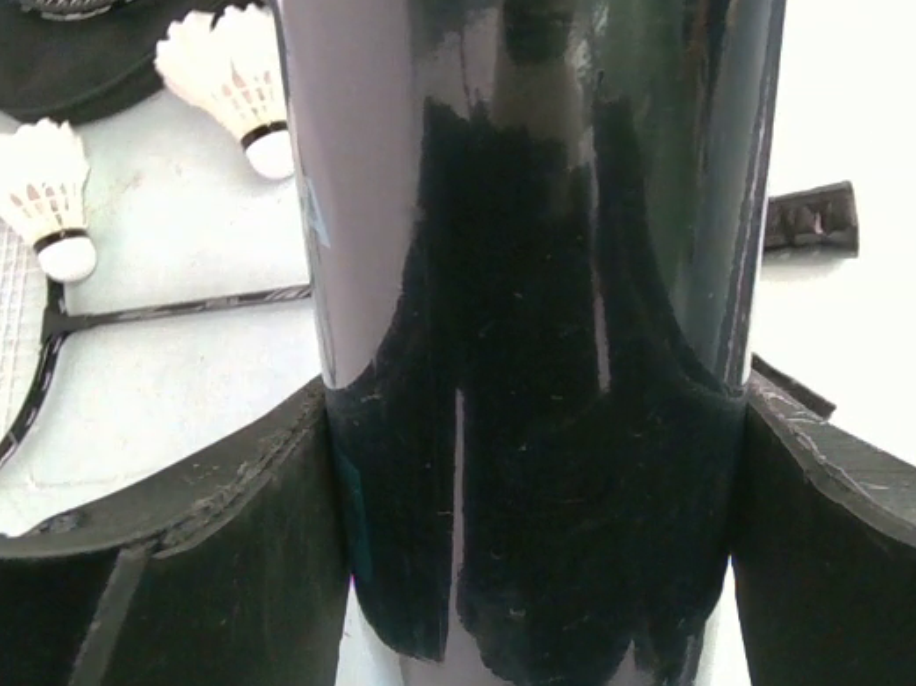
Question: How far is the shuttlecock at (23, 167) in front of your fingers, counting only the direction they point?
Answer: Approximately 22.0 cm

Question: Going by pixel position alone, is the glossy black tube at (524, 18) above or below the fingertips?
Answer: Above

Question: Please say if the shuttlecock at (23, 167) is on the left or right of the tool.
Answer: Left

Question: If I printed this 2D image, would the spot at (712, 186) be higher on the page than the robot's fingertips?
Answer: Yes

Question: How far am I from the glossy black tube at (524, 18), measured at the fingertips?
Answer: Approximately 9.0 cm

